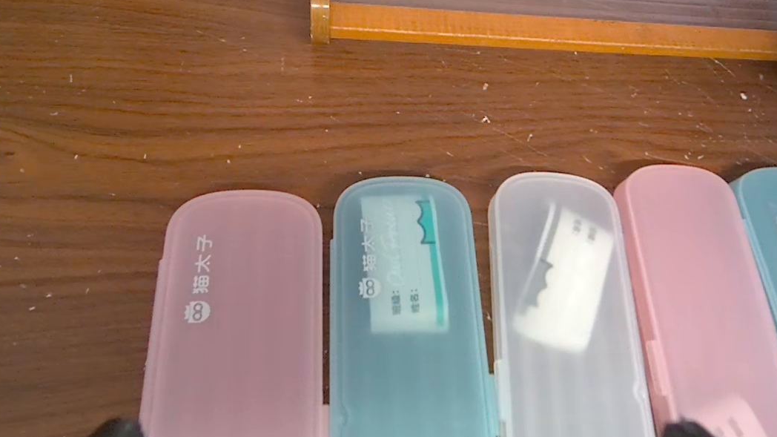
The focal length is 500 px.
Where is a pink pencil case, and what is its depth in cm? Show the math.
Pixel: (231, 401)
Edge pixels: (145, 371), (321, 376)
Size in the image = √((321 − 145)² + (376 − 371)²) = 176 px
Physical size ≈ 7.4 cm
Distance = focal length × physical size ÷ size in the image = 500 × 7.4 ÷ 176 = 21.0 cm
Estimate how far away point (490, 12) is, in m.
0.346
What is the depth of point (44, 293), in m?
0.235
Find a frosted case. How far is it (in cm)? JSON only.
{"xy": [577, 426], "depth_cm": 24.0}
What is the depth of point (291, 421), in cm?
21.7
